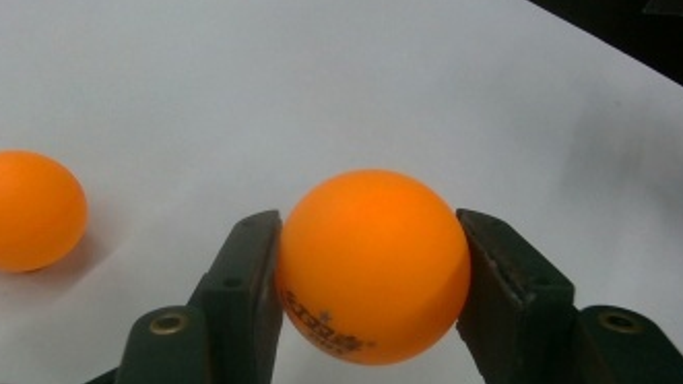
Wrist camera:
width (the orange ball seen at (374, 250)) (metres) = 0.03
